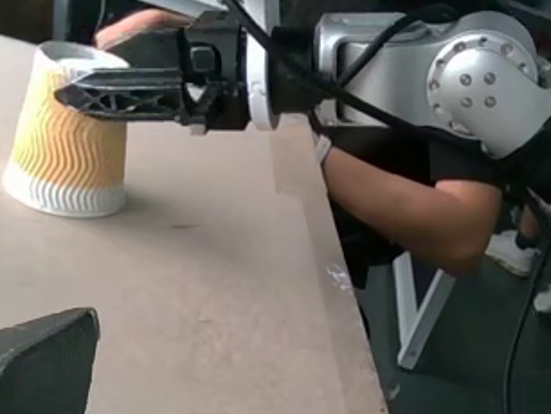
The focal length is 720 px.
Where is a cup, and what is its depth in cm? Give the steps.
Location: (69, 157)
Opposite edges: (64, 44), (64, 215)
Size in the image = 215 - 44 = 171 px
Real size ≈ 9.4 cm
Distance from the camera = focal length · real size / size in the image = 720 · 9.4 / 171 = 39.6 cm
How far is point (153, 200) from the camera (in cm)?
45.4
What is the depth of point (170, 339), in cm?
33.7
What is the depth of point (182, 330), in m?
0.346
